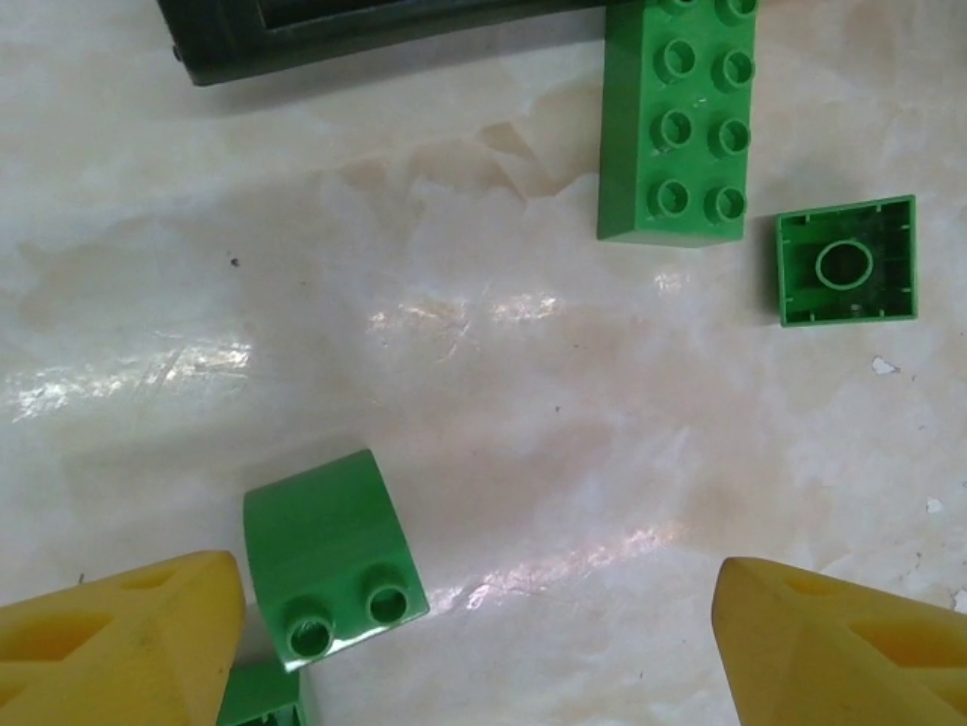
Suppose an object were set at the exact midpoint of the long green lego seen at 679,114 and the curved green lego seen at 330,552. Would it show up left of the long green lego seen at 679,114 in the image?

yes

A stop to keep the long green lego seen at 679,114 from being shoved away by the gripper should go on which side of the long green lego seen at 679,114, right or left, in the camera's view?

right

